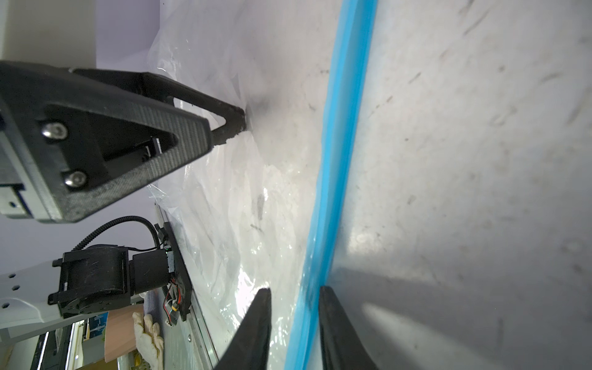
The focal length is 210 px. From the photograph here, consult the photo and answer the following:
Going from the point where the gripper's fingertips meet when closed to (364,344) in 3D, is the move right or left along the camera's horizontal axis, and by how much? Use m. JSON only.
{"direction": "right", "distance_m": 0.032}

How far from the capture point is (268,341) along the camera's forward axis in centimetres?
8.5

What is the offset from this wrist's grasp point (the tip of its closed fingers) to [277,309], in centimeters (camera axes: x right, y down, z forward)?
(-0.9, 3.0, 4.2)

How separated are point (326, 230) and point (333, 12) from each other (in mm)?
91

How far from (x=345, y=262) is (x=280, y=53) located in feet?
0.369

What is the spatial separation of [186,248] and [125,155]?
9.06 inches

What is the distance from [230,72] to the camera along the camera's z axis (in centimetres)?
17.9

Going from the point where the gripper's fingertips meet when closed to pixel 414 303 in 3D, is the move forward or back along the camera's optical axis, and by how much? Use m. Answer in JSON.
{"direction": "back", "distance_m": 0.022}

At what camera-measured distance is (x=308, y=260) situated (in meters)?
0.109

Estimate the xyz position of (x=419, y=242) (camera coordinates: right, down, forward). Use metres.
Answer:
(0.043, 0.020, 0.070)

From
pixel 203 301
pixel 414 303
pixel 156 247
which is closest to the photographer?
pixel 414 303

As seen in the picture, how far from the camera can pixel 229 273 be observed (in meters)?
0.194

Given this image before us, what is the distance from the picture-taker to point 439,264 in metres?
0.066

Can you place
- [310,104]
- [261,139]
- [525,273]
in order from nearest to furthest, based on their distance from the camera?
1. [525,273]
2. [310,104]
3. [261,139]

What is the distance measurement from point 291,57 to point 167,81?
0.325 feet

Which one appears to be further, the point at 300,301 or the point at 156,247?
the point at 156,247

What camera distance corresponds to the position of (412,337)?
0.241 feet

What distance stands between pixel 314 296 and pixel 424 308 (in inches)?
1.98

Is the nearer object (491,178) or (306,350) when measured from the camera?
(491,178)

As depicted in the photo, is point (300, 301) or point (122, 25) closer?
point (300, 301)

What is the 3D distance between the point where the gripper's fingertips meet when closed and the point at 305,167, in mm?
59

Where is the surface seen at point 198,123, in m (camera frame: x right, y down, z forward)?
(-0.045, -0.025, 0.099)

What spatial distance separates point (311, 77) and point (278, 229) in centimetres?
8.5

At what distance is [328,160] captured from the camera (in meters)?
0.094

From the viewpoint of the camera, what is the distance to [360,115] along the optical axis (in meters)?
0.084

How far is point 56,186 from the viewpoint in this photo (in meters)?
0.093

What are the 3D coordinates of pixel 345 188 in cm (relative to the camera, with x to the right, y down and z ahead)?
(2.4, 0.4, 9.2)
